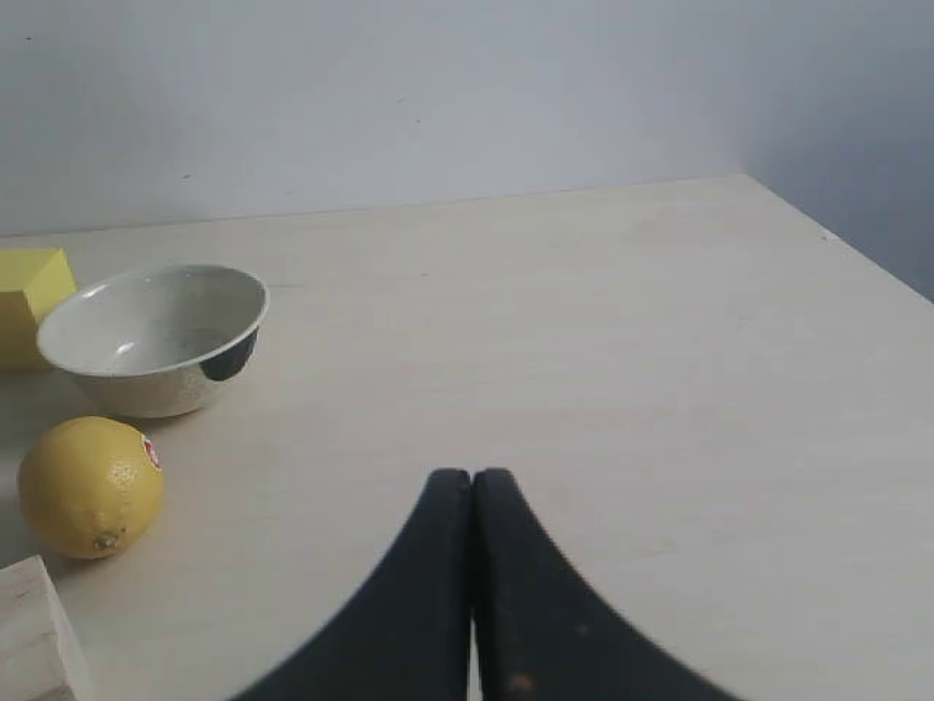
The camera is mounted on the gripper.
<question>Could you tell me how far to the left or right the lemon near column 88, row 487 is from the fingers?</question>
<answer>left: 6.3 inches</answer>
<question>Would a 9 inches advance of the TCP along its approach vector fall short of the lemon near column 88, row 487? True or false?</question>
<answer>false</answer>
